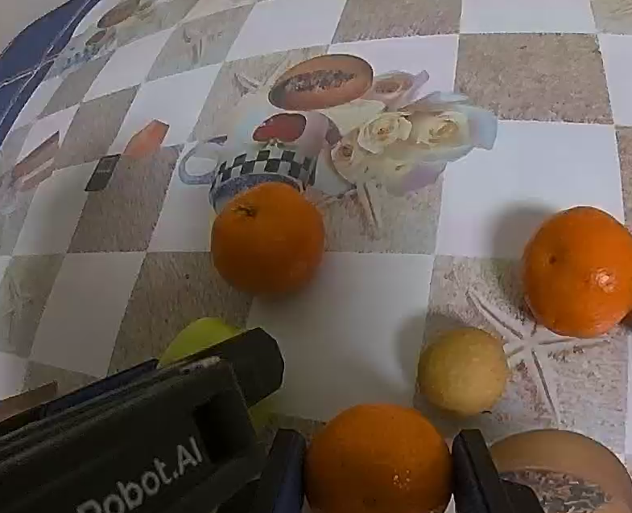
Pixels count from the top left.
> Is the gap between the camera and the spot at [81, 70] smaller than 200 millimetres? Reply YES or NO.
NO
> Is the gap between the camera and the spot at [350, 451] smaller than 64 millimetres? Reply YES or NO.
NO
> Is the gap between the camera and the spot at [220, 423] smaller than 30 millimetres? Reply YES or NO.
NO
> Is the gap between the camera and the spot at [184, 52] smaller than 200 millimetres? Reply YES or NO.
NO
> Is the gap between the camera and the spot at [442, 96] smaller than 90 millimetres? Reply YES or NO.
NO
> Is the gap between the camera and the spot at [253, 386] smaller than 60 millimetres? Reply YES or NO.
NO
